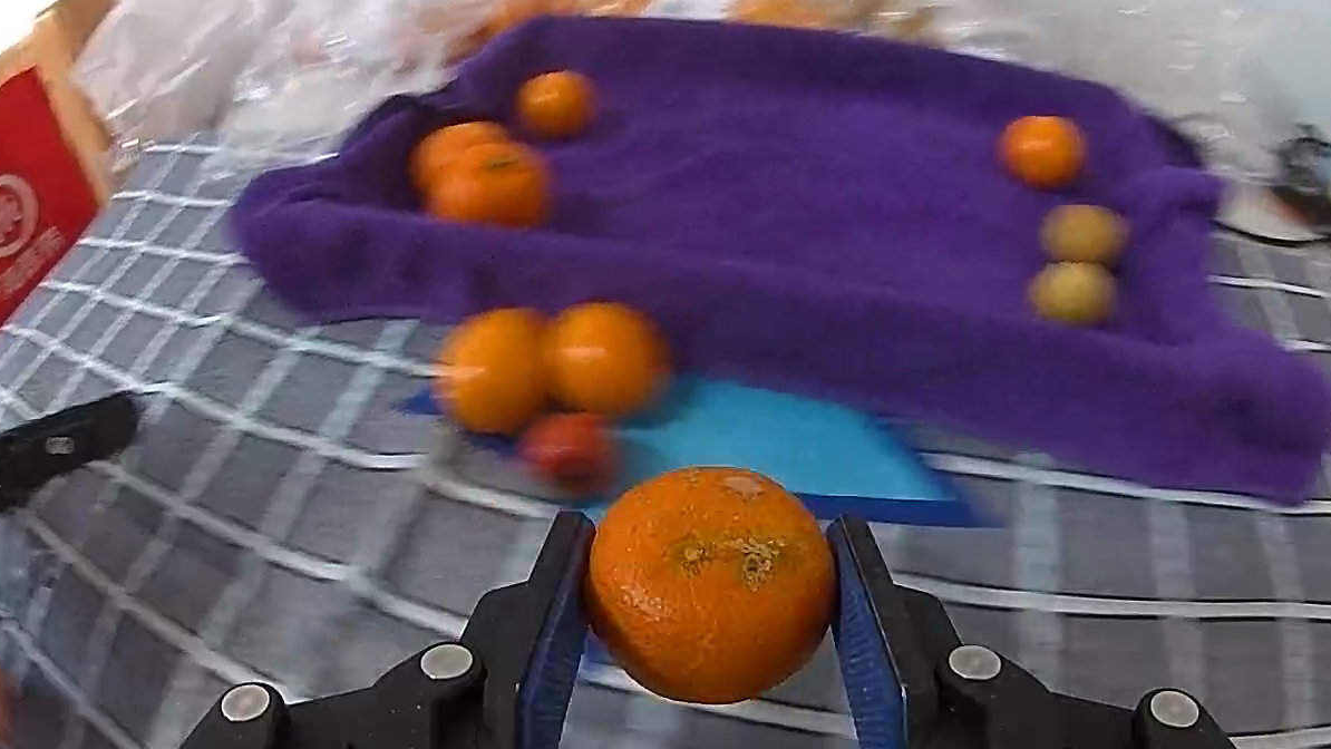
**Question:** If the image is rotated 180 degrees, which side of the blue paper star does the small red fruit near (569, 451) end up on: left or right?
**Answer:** Right

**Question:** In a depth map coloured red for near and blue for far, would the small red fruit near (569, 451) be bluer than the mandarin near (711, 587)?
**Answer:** Yes

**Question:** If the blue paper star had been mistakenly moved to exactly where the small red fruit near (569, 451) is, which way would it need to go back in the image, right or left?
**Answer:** Right

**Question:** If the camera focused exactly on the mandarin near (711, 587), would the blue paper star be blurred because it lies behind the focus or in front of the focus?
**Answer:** Behind the focus

